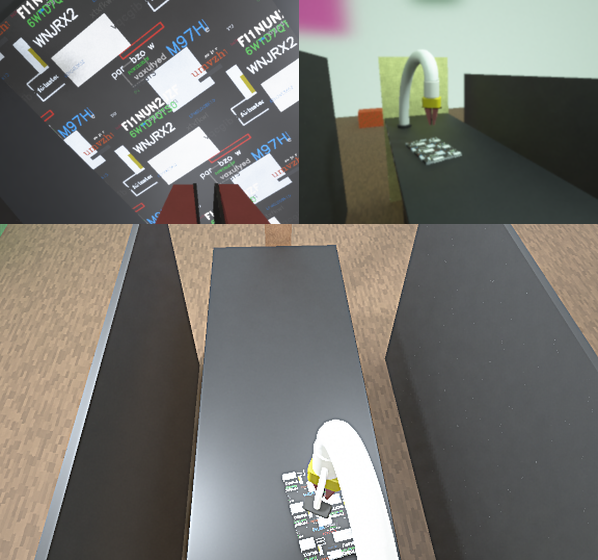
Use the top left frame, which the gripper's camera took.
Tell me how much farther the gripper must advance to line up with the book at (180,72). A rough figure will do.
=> The book at (180,72) is 0.11m ahead.
